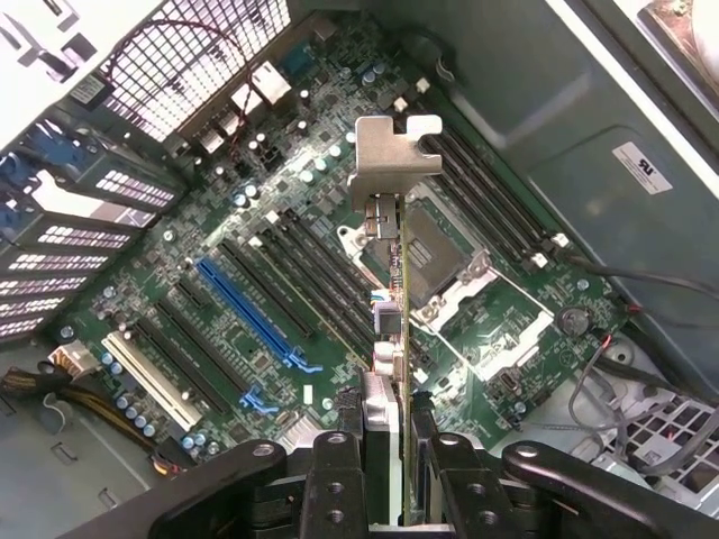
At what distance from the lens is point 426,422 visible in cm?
13.5

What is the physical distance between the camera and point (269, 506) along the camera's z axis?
101mm

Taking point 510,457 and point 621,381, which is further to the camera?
point 621,381

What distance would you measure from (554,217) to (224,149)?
0.783ft

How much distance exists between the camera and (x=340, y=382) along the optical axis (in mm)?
319

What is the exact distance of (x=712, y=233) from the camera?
204 mm

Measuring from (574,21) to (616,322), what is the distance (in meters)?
0.231

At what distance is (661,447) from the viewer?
0.298 metres

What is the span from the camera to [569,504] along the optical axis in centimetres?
9.6

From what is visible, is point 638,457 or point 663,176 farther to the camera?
point 638,457

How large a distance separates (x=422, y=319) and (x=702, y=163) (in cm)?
18.5

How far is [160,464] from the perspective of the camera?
285 millimetres

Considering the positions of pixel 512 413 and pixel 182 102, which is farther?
pixel 512 413

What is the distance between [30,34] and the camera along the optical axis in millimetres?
314

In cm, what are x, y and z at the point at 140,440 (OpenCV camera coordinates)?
(-15.3, 11.7, 30.9)

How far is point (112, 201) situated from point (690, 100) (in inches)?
10.90

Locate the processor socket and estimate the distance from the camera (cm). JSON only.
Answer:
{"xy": [439, 241], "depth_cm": 31.6}

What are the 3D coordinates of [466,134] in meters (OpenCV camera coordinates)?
(0.078, -0.101, 0.317)
